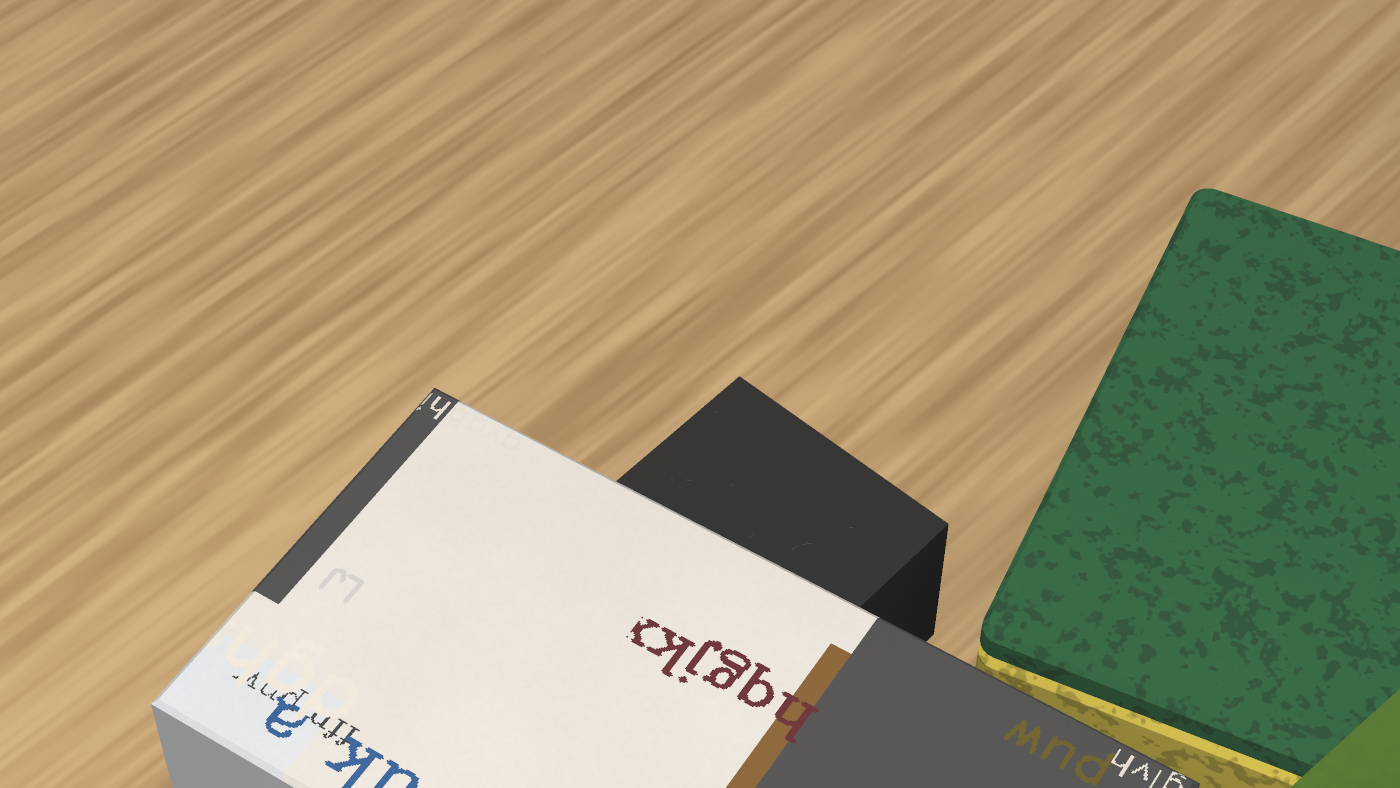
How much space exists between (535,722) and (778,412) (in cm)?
10.3

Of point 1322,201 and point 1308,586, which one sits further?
point 1322,201

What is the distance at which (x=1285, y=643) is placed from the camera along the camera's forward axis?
437mm

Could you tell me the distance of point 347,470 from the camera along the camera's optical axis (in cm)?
50.2

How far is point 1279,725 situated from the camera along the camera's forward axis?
1.403 ft

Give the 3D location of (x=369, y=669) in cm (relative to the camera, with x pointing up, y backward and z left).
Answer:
(-3.8, -38.8, 4.5)

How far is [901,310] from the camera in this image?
52.7 centimetres

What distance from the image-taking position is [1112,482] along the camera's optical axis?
45.6cm

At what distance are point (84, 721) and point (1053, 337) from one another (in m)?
0.188

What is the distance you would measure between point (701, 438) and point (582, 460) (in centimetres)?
4.3

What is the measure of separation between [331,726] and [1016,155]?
223 mm

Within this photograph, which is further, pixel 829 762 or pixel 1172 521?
pixel 1172 521

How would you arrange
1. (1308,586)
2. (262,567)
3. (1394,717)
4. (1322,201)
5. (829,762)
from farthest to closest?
(1322,201) → (262,567) → (1308,586) → (829,762) → (1394,717)

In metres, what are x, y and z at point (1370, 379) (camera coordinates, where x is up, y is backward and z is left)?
(0.002, -0.470, -0.112)

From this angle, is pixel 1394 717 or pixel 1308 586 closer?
pixel 1394 717

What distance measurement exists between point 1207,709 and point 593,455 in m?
0.128

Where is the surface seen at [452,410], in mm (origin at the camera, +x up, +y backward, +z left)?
(-2, -417, 36)

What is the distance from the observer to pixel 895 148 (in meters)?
0.554

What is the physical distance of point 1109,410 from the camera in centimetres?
46.6

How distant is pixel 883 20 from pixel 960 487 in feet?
0.392

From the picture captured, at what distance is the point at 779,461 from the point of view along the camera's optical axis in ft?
1.525

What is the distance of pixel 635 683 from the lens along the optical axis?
0.387m

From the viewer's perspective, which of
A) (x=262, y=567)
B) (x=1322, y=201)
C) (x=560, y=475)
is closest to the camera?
(x=560, y=475)
